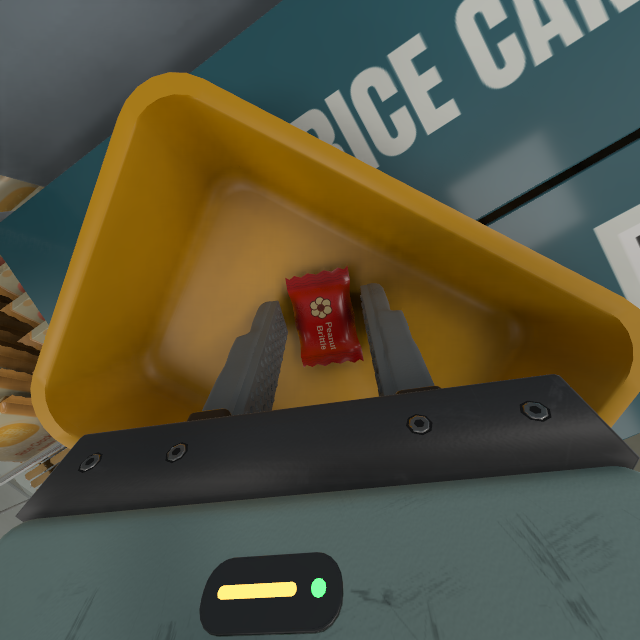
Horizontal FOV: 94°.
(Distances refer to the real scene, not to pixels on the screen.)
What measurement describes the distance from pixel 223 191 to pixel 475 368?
16.4 cm

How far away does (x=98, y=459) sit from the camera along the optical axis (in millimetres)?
66

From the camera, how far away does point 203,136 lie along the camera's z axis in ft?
0.410

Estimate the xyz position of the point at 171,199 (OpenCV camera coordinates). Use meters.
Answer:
(-0.068, -0.055, 0.137)

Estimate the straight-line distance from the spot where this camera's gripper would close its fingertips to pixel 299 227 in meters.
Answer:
0.045

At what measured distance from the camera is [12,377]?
36.3cm

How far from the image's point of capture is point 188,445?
0.211ft

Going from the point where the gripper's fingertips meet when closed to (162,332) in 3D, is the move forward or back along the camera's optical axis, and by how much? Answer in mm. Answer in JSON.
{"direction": "forward", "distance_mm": 20}

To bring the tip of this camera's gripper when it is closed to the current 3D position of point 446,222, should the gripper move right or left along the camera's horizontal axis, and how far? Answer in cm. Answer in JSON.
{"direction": "right", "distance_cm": 4.2}

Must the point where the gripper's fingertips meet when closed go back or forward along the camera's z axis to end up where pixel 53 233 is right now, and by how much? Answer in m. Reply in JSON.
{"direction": "forward", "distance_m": 0.021}

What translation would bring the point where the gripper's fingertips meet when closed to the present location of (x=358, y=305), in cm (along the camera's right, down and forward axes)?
(2.0, -0.3, 0.8)

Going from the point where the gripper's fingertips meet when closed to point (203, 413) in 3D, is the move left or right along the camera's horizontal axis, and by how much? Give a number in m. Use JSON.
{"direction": "left", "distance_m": 0.035}

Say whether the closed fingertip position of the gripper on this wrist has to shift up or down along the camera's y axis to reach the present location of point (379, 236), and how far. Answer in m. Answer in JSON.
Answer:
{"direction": "up", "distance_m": 0.035}

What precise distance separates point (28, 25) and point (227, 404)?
200 mm

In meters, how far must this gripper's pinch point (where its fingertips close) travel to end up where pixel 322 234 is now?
0.040

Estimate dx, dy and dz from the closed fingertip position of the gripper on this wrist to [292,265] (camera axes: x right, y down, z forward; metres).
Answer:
(-0.016, -0.024, 0.008)

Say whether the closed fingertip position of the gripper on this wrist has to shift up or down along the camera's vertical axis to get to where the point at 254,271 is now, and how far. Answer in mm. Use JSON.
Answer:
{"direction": "up", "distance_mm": 21}

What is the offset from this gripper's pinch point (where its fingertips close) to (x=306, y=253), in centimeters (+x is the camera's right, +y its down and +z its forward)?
(-0.8, -3.0, 0.6)

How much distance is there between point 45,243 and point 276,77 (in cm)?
16.1

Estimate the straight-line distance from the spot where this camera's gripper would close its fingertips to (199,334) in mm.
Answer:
75
